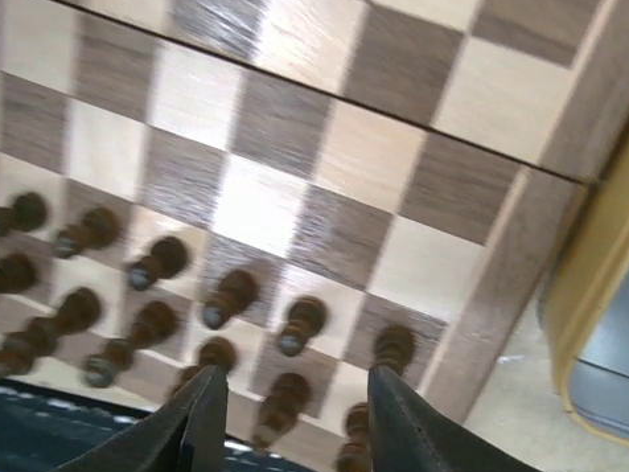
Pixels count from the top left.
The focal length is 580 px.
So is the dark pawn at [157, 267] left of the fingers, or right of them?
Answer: left
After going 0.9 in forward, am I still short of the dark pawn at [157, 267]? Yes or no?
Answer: yes
